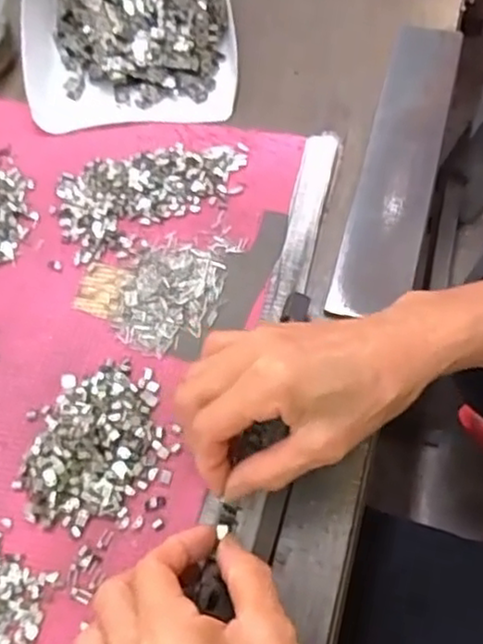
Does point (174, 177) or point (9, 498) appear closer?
point (9, 498)

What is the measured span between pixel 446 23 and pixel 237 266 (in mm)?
266

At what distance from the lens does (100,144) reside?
1.636 ft

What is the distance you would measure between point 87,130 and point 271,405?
11.37 inches

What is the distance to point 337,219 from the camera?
0.455 m

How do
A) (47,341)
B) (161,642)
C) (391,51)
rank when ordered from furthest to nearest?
(391,51)
(47,341)
(161,642)

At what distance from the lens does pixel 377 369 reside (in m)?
0.313

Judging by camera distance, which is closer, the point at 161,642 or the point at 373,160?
the point at 161,642

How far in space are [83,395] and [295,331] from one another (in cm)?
13.9

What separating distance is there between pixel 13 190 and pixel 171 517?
25.3 centimetres

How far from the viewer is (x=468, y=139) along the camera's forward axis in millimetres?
1025

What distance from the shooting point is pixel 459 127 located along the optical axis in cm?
137.3

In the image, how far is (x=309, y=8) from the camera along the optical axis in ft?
1.778

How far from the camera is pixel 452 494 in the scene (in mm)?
1039

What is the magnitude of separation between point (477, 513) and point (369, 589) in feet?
1.833

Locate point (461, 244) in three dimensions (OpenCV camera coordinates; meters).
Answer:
(0.399, -0.140, 1.230)

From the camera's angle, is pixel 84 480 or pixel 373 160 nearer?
pixel 84 480

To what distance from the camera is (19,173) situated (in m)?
0.490

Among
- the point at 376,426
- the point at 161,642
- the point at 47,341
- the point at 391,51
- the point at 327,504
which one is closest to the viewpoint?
the point at 161,642

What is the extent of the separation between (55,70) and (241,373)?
1.093ft

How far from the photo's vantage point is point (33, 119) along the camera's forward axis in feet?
1.678

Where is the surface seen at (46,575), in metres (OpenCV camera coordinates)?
(-0.100, 0.131, 0.363)

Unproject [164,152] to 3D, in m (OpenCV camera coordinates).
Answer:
(-0.052, -0.116, 0.475)
